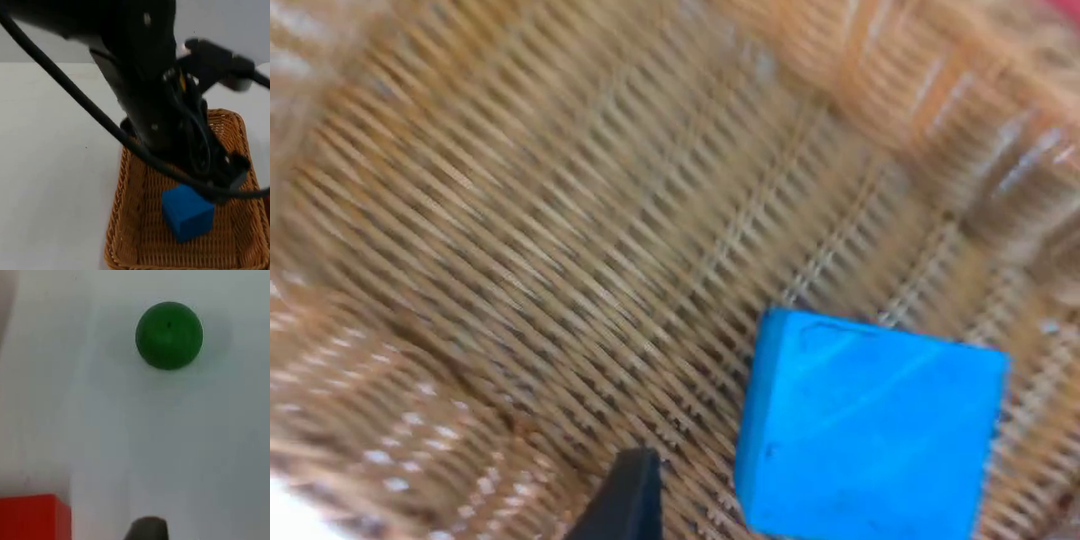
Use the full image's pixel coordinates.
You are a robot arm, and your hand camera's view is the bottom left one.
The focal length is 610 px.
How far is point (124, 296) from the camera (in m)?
0.435
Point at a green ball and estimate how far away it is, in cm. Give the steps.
Location: (168, 335)
Edges: (169, 301), (169, 369)
Span in pixels = 369 - 301 = 68 px
Actual span ≈ 4.4 cm
Distance = focal length * actual span / span in pixels = 610 * 4.4 / 68 = 39.5 cm
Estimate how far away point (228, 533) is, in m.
0.375
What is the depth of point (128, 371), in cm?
41.4
